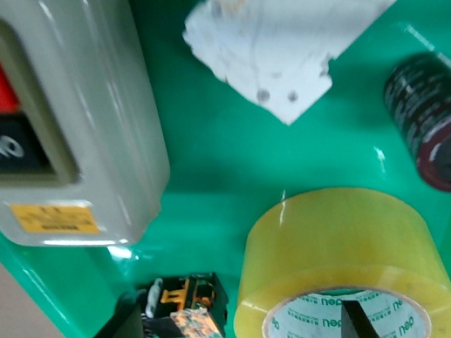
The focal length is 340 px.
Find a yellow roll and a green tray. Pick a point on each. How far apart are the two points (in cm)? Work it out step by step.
Yellow roll: pixel (326, 246), depth: about 14.4 cm
Green tray: pixel (237, 161), depth: about 15.9 cm
Offset in the image plane: about 5.4 cm
Depth offset = 15.9 - 14.4 = 1.5 cm
Total distance = sqrt(offset in the image plane^2 + depth offset^2) = sqrt(5.4^2 + 1.5^2) = 5.6 cm
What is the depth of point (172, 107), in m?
0.144
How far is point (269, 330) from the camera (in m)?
0.170
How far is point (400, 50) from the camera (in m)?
0.123
